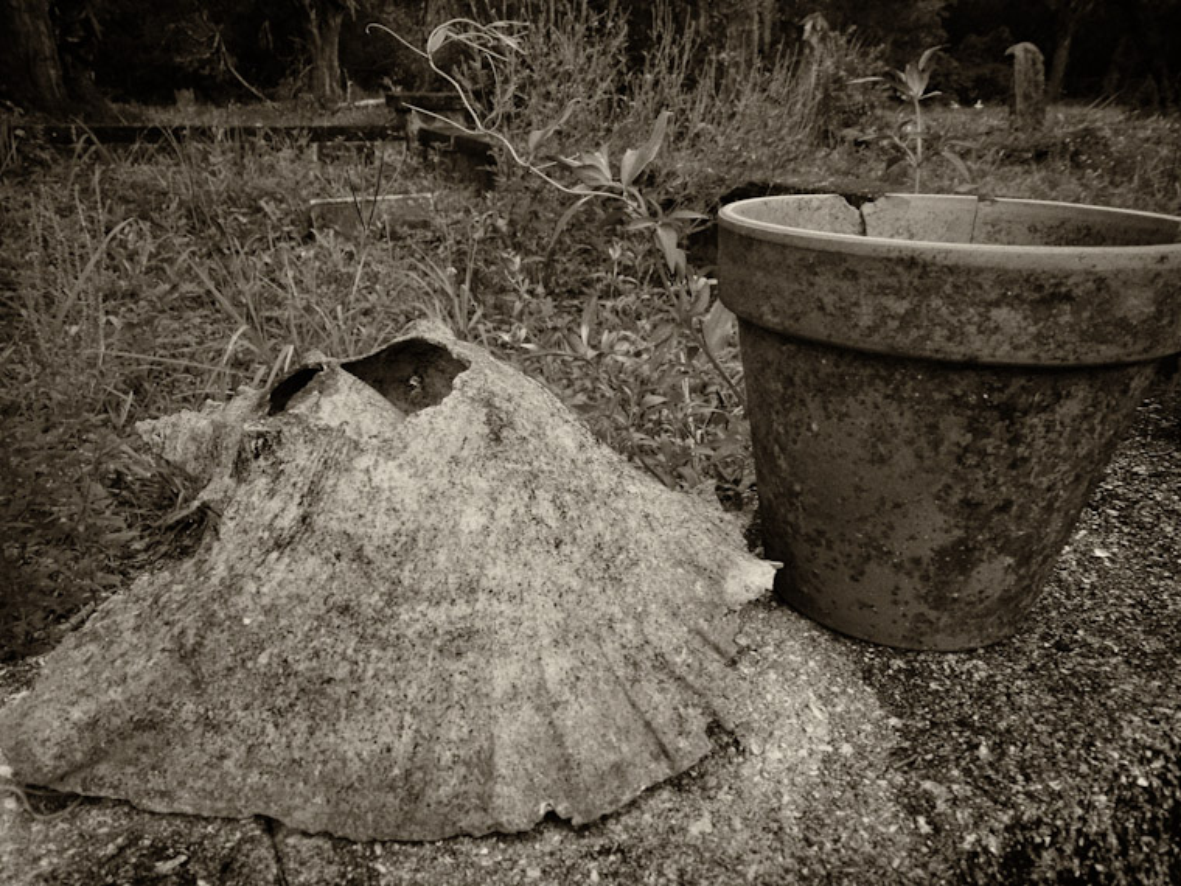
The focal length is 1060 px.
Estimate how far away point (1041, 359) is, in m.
0.323
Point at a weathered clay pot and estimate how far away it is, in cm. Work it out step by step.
Position in the image: (937, 394)
Endpoints: (819, 620), (1037, 204)
Span in the image = √((1037 - 819)² + (620 - 204)²) = 470 px
Real span ≈ 15.5 cm
Depth = focal length · real span / span in the image = 1060 · 15.5 / 470 = 35.0 cm
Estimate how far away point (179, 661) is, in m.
0.332
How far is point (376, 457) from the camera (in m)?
0.350
